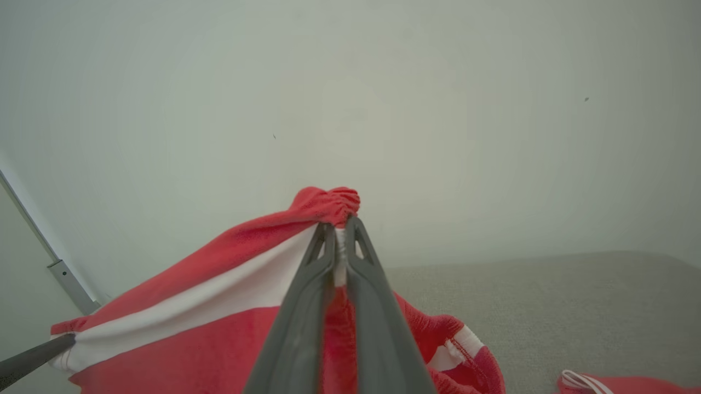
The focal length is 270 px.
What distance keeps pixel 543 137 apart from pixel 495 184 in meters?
0.108

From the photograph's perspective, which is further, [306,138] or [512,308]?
[306,138]

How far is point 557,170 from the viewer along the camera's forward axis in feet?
1.533

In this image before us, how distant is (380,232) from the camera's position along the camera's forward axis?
0.588 metres

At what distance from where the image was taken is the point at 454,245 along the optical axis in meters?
0.563

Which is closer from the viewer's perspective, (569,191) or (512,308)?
(512,308)

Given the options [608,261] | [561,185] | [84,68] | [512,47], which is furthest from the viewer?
[84,68]

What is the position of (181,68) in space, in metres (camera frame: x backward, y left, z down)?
(-0.511, 0.326, -0.248)

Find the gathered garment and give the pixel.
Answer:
[208, 306]

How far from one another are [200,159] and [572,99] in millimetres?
710

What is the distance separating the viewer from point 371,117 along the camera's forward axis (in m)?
0.496

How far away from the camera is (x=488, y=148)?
479mm

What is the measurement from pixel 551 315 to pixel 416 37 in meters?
0.428

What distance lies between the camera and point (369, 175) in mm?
542

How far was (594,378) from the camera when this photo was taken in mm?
197

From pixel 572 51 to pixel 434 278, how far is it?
40.4 centimetres

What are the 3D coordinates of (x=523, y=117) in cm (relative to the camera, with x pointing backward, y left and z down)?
(-44.8, -29.3, -13.2)

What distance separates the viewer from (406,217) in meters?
0.563
